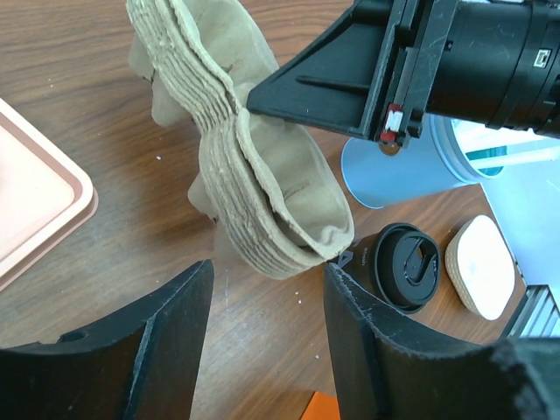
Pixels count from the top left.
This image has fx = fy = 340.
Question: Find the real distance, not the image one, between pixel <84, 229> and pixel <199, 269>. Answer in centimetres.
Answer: My estimate is 20.0 centimetres.

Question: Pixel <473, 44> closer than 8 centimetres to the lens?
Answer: nope

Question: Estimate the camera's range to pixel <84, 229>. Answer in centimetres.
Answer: 28.0 centimetres, roughly.

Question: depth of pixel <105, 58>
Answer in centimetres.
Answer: It's about 31.3 centimetres away.

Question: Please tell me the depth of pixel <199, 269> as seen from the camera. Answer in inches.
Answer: Somewhere near 5.2 inches.

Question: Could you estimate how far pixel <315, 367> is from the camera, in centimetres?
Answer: It's 37.2 centimetres away.

